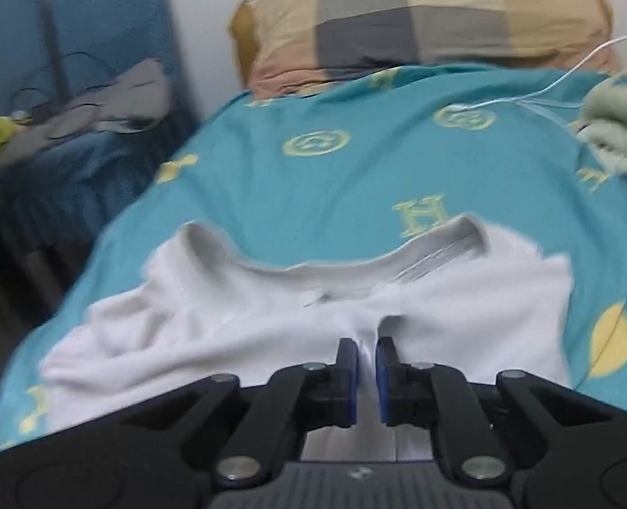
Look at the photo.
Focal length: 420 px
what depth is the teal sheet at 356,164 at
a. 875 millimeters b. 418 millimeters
b.
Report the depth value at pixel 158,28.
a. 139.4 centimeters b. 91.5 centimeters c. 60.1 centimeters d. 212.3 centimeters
b.
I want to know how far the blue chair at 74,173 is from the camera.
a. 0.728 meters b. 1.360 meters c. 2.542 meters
a.
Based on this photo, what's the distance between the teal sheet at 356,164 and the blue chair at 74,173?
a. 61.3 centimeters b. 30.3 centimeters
a.
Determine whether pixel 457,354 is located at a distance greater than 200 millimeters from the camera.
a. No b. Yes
a.
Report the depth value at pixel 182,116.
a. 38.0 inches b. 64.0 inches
a.
